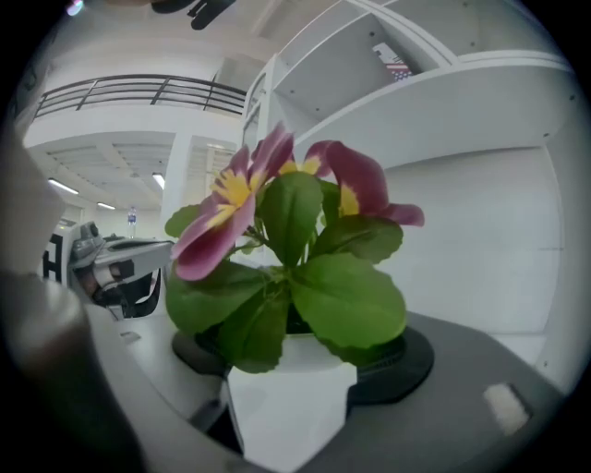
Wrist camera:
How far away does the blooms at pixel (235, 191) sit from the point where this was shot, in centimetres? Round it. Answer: Around 9 cm.
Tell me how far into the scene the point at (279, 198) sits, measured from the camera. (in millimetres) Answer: Around 88 mm.
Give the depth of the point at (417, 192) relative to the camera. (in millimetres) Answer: Around 287 mm.
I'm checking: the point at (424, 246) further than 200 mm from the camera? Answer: Yes.
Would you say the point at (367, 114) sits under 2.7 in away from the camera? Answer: No.
